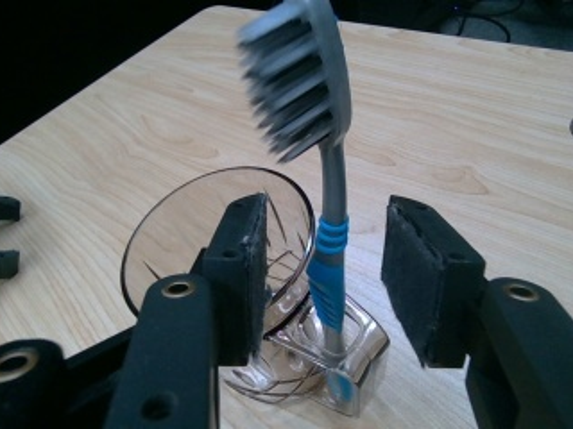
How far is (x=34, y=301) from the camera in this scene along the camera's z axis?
0.960 feet

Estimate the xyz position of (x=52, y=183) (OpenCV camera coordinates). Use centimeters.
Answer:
(-23.2, -3.1, 38.9)

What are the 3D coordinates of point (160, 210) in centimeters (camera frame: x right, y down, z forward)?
(-5.4, -0.2, 16.7)

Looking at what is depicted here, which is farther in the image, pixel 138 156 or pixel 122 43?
pixel 122 43

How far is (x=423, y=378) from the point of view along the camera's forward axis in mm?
189

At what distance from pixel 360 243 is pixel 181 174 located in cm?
17.7

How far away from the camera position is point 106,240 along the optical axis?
314 millimetres

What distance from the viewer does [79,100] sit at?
49.4 centimetres

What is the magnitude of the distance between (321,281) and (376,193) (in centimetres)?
18.8

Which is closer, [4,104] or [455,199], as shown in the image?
[455,199]

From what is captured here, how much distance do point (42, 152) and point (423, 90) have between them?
404 millimetres

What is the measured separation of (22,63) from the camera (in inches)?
24.67

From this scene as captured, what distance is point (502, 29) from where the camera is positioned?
4.858 feet

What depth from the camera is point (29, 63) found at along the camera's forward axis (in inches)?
24.92

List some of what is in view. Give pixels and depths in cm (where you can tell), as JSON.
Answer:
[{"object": "toothbrush", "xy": [328, 260], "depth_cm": 9.0}, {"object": "clear glass mug", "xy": [187, 242]}]

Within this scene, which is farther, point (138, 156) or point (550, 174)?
point (138, 156)

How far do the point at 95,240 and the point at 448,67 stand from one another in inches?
13.31

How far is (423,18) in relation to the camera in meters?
1.48
